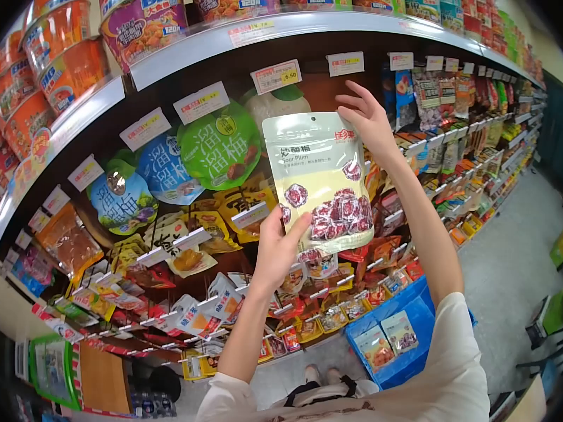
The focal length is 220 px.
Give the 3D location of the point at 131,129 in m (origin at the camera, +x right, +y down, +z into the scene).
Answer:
(-0.235, -0.132, 0.260)

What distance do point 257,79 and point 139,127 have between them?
20.0 centimetres

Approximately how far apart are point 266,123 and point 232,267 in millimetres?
543

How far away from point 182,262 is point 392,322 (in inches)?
42.98

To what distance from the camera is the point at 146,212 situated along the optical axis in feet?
1.28

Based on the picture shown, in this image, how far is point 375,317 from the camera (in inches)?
37.59

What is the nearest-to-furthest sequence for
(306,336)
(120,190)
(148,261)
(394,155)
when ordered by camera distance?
(394,155) → (120,190) → (148,261) → (306,336)

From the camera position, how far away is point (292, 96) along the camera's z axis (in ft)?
1.27

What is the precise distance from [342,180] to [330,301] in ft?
3.42

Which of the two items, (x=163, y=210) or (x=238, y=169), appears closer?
(x=238, y=169)

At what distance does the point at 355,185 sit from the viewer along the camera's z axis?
0.34 m

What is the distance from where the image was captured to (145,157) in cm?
36.7

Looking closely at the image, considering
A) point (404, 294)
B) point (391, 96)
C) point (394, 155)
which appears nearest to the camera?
point (394, 155)

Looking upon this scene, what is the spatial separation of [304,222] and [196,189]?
0.849 ft

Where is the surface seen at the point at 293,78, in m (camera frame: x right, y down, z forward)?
(0.020, -0.221, 0.310)

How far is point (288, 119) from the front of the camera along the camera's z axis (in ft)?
1.07

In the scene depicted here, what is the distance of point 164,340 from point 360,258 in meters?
1.10

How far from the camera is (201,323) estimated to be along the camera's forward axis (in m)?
0.75

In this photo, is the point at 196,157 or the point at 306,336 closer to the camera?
the point at 196,157

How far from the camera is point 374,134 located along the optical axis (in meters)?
0.30

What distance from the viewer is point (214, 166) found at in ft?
1.33

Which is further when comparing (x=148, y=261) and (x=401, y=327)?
(x=401, y=327)

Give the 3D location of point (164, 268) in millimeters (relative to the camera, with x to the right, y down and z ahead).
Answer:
(-405, 195, 645)
